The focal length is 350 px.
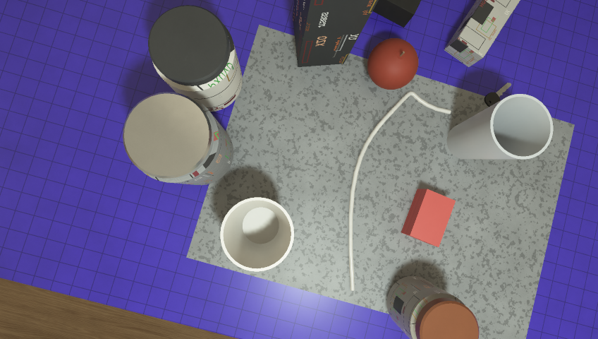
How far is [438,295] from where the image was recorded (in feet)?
1.245

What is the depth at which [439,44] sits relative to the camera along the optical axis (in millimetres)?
490

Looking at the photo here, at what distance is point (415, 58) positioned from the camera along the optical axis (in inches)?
16.90

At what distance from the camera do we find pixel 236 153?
460mm

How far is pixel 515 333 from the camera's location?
47.1 centimetres

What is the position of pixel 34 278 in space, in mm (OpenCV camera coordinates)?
(-327, 135, 433)

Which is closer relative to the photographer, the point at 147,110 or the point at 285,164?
the point at 147,110

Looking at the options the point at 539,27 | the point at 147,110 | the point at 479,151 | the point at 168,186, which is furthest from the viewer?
the point at 539,27

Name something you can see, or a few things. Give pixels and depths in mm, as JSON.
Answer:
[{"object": "block", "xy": [428, 217], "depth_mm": 440}, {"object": "jar", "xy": [429, 311], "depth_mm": 360}, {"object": "key", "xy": [496, 95], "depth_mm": 487}, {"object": "cup", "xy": [257, 234], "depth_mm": 451}]

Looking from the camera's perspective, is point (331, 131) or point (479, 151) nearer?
point (479, 151)

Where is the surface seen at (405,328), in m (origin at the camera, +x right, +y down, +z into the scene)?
(0.120, 0.177, 0.392)

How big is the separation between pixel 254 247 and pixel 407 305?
0.189 meters

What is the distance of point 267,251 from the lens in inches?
16.17

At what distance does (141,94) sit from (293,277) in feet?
1.016

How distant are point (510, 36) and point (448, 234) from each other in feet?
0.967

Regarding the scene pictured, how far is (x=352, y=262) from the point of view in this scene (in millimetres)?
456

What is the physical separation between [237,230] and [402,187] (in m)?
0.225

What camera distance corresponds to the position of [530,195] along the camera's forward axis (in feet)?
1.590
